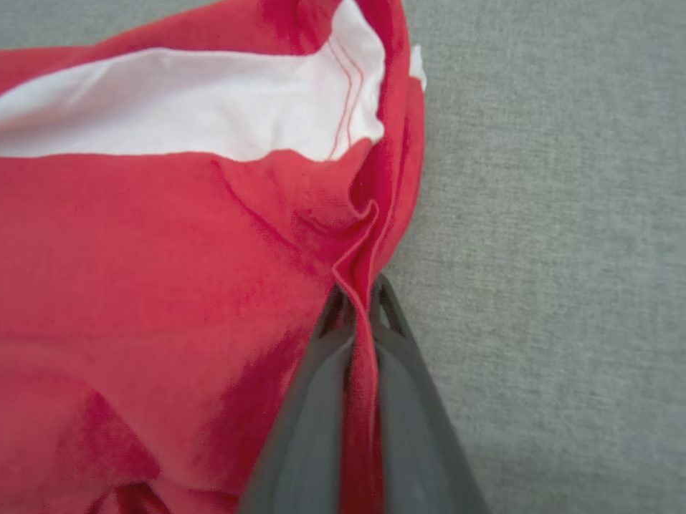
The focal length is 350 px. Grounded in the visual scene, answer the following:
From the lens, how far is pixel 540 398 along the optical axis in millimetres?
94

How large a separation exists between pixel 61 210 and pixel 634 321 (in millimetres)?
187

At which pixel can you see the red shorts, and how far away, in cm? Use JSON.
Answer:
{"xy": [103, 249], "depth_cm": 11.7}

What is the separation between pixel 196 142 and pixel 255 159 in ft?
0.078

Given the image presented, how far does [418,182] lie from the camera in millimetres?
109

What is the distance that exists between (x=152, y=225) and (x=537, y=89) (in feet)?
0.463

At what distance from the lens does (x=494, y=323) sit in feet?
0.330

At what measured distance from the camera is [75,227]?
121 mm

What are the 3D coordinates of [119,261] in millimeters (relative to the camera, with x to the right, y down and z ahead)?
(-73, 2, 116)

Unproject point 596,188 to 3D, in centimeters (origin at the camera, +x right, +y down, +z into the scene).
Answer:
(8.1, -2.2, 11.0)

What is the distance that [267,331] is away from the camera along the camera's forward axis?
102 millimetres

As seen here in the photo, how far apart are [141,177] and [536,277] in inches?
5.26

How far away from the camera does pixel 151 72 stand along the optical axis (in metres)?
0.124

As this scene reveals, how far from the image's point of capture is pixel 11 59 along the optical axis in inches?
5.32

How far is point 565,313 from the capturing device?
0.100m

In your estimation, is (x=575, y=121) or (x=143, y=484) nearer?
(x=143, y=484)

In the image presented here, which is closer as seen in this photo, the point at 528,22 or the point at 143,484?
the point at 143,484
